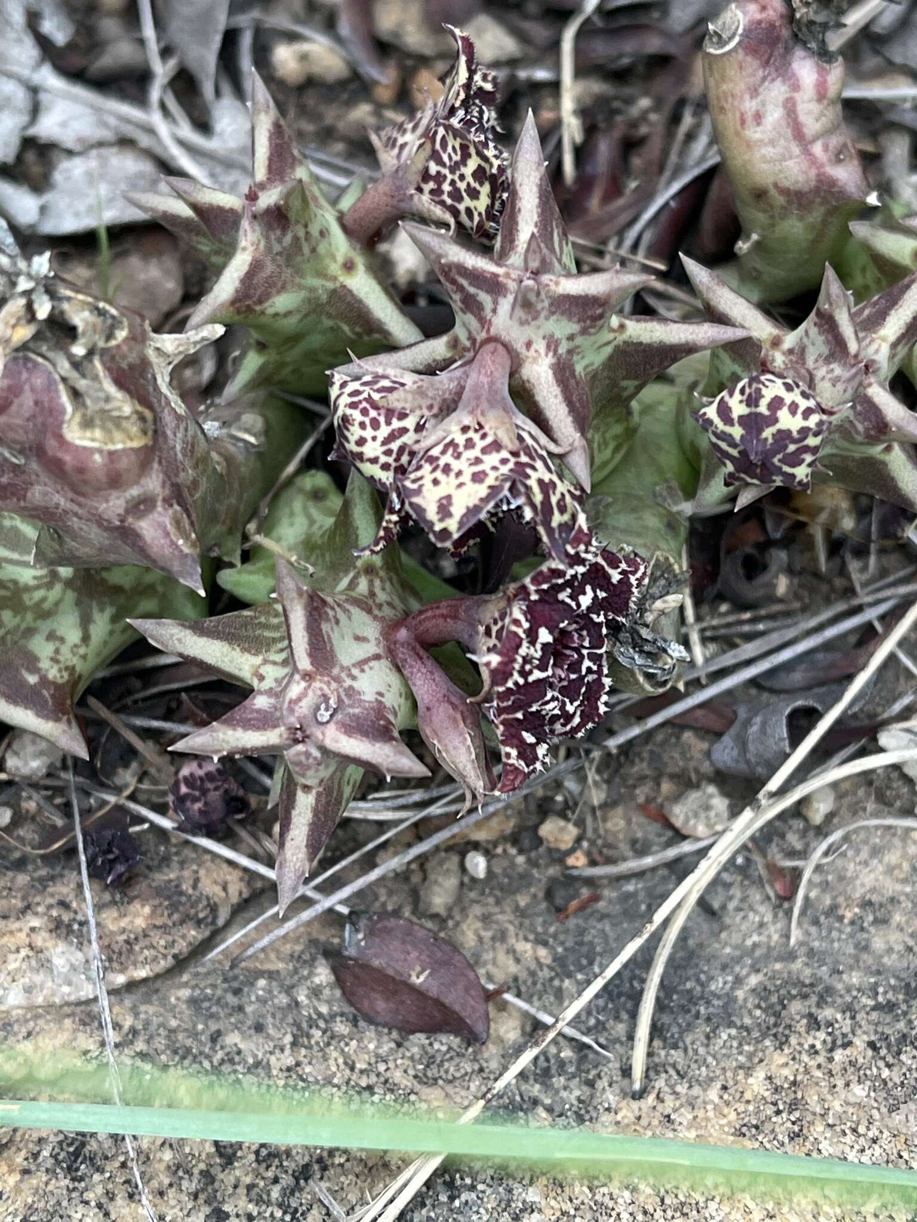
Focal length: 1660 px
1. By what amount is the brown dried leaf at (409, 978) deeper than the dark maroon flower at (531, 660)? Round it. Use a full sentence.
With the dark maroon flower at (531, 660) set to zero depth, the brown dried leaf at (409, 978) sits at 1 in.
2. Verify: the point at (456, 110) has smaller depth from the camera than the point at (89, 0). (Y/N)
Y
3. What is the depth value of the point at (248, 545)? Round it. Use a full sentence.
Seen from the camera, the point at (248, 545) lies at a depth of 8 in.
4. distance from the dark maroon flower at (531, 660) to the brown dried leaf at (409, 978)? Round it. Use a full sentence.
The brown dried leaf at (409, 978) lies at a distance from the dark maroon flower at (531, 660) of about 2 in.
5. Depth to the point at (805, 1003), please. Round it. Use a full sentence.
From where the picture was taken, the point at (805, 1003) is about 7 in away.
